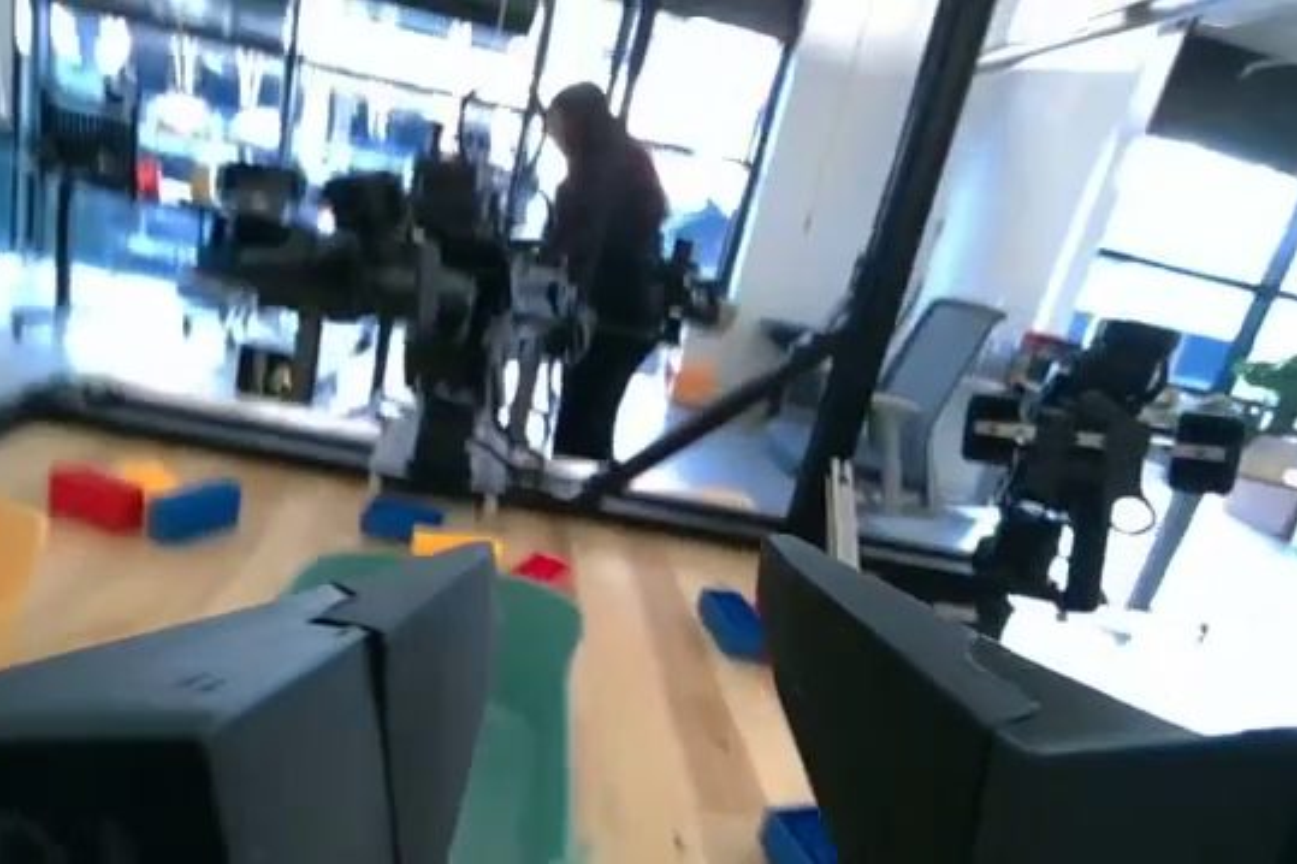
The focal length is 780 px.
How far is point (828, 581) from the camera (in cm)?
8.7
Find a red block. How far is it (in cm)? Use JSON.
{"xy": [92, 499], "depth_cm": 54.4}
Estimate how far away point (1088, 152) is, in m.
3.848
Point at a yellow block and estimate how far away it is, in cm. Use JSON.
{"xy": [140, 470], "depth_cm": 59.7}
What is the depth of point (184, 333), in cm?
385.6
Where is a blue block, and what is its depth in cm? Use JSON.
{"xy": [727, 614], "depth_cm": 58.4}
